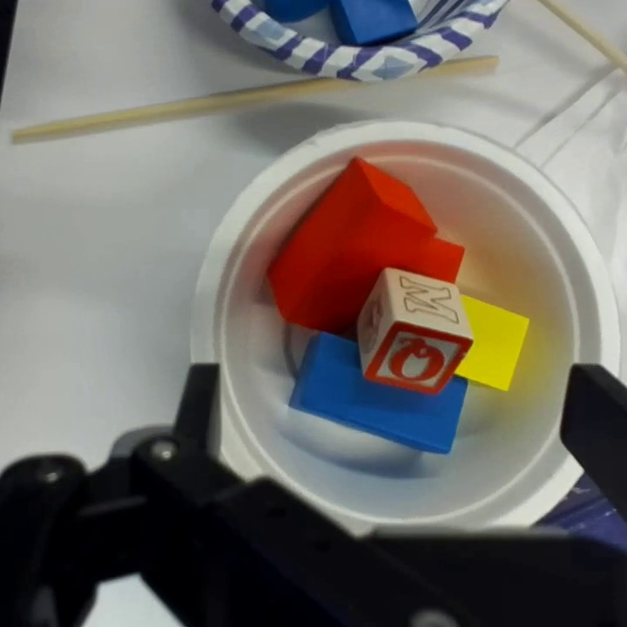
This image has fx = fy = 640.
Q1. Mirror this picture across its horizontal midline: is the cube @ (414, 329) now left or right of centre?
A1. right

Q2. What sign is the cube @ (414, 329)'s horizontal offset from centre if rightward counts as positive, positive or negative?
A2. positive

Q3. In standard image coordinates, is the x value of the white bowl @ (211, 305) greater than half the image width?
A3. no

